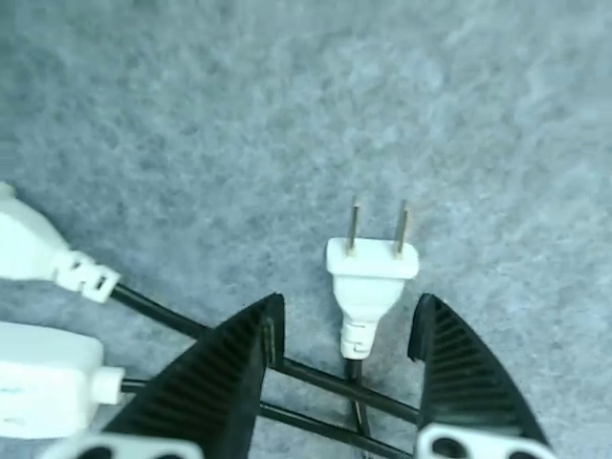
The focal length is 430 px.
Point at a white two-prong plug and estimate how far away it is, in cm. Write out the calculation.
Location: (370, 270)
Edge pixels: (333, 283), (418, 269)
Apparent span = √((418 - 333)² + (283 - 269)²) = 86 px
Physical span ≈ 2.3 cm
Depth = focal length · physical span / apparent span = 430 · 2.3 / 86 = 11.5 cm
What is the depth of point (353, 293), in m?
0.117
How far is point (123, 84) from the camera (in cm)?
10.2
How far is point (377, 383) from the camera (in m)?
0.150
